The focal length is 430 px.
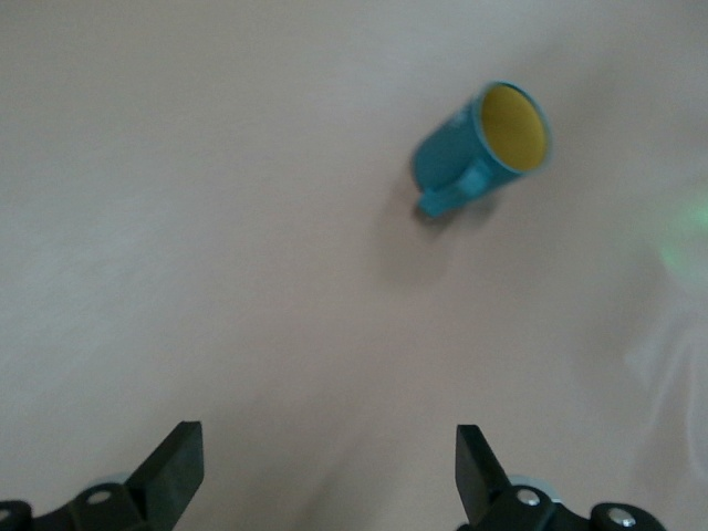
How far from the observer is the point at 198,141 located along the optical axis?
0.32 m

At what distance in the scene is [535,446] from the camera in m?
0.41

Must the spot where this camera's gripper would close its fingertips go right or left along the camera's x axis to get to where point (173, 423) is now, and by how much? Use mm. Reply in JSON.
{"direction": "left", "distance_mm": 110}

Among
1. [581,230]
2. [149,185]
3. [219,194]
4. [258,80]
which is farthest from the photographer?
[581,230]

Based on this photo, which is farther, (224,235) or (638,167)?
(638,167)

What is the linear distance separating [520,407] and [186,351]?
306mm

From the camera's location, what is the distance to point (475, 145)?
1.088 feet

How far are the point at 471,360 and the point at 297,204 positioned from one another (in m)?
0.21

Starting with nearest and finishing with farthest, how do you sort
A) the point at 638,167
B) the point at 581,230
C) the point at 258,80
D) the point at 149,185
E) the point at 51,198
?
1. the point at 51,198
2. the point at 149,185
3. the point at 258,80
4. the point at 581,230
5. the point at 638,167

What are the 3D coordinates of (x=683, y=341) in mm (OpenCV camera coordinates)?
(420, 92, 548)

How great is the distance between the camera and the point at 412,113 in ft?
1.38

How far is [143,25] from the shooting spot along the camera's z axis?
1.055ft

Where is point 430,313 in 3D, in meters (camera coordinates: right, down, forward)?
(0.066, 0.039, 0.384)

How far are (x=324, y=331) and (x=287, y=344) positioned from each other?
3.2 centimetres

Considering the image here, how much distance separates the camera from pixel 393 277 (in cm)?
37.4

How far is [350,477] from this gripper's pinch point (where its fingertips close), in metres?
0.18

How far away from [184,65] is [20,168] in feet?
0.45

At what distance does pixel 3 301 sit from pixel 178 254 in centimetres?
10.1

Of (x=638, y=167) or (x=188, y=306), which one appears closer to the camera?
(x=188, y=306)

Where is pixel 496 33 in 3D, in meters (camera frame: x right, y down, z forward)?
(0.165, -0.280, 0.504)

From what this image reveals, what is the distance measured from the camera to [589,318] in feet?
1.56

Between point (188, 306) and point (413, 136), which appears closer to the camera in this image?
point (188, 306)

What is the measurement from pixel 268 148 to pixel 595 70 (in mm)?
498

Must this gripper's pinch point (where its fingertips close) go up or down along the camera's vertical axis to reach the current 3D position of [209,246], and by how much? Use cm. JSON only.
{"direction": "up", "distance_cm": 8.0}

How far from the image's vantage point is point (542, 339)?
0.44 metres

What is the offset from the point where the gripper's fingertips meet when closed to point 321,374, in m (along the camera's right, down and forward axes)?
(-0.017, 0.018, 0.164)

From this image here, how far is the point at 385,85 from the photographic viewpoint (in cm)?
41.4
